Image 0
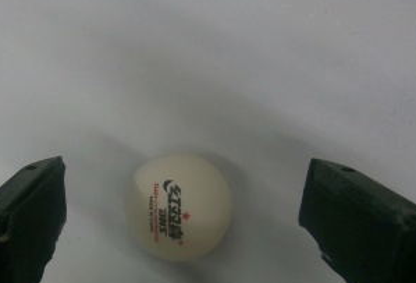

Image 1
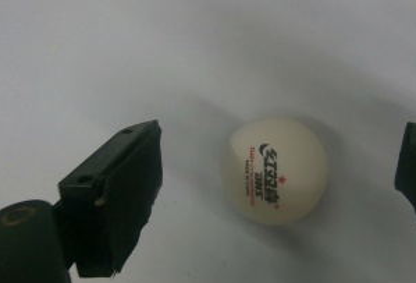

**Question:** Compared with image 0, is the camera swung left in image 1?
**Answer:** yes

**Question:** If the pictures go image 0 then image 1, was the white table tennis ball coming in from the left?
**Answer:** yes

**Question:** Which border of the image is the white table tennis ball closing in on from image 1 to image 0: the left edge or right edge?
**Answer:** left edge

